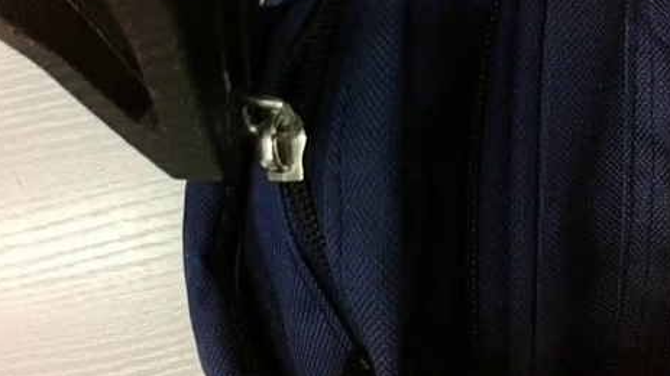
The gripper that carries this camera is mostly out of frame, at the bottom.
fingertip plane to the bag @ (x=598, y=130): 1.6 cm
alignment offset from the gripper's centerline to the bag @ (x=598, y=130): 3.5 cm right, 4.6 cm up
